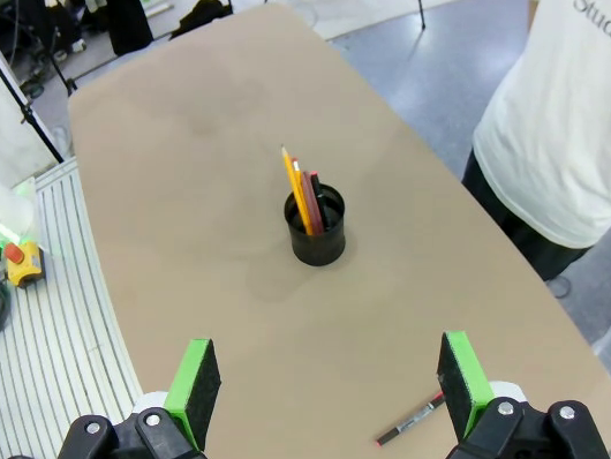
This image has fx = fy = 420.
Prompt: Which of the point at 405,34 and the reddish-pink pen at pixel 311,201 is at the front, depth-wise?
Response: The reddish-pink pen at pixel 311,201.

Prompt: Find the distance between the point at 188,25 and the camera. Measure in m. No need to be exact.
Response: Around 2.09 m.

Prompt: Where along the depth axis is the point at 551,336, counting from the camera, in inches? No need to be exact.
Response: Around 21 in.

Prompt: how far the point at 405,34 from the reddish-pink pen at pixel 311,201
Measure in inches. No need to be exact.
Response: Around 86 in.

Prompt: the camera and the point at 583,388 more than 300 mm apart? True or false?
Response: True.

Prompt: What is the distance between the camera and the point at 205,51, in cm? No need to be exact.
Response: Around 91 cm.

